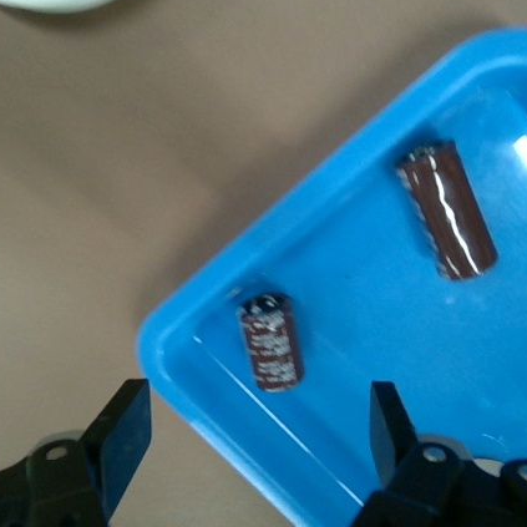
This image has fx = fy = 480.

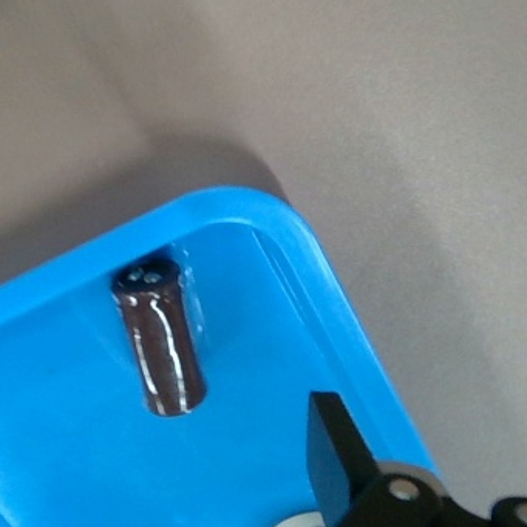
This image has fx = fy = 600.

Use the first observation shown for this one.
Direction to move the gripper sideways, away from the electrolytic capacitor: left.
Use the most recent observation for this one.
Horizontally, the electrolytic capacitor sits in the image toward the left.
